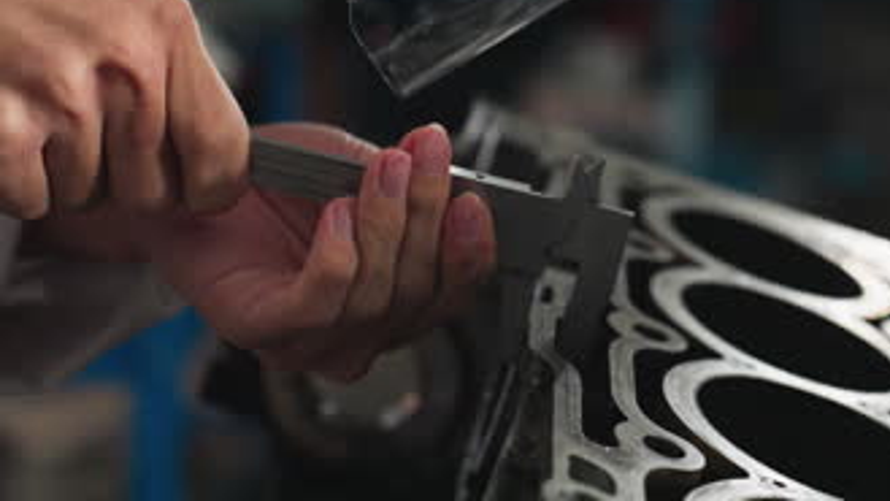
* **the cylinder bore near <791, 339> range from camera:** 86.5 centimeters
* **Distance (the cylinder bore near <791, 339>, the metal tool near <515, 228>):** 11.7 centimeters
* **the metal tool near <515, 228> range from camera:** 82.7 centimeters
